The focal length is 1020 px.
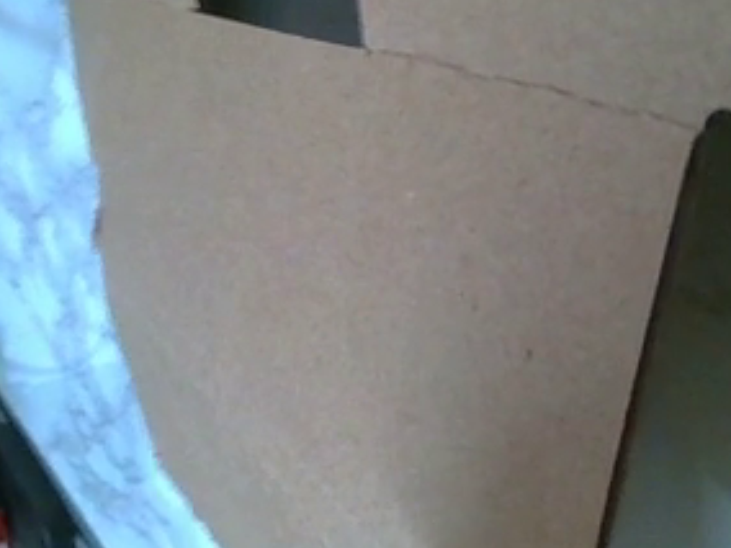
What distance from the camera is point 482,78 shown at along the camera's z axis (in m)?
0.112

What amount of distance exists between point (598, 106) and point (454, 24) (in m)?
0.026

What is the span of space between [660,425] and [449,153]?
0.039 meters

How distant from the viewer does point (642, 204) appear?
9.4 centimetres

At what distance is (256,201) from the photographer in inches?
6.56

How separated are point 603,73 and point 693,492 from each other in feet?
0.149

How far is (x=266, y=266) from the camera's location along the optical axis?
0.547ft

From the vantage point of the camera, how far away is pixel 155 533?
0.958ft

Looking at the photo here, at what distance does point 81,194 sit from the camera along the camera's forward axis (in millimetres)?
275

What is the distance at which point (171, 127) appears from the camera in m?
0.195

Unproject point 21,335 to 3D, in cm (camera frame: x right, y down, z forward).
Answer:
(-13.0, 2.3, 38.6)

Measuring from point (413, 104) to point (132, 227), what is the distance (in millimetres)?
116

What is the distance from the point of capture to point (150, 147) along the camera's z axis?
0.206 metres

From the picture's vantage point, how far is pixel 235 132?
0.169 meters

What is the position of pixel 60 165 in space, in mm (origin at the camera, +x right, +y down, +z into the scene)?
(-86, -31, 286)

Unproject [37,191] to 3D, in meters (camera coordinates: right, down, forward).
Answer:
(-0.101, -0.026, 0.314)

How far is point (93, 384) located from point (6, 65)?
102 millimetres
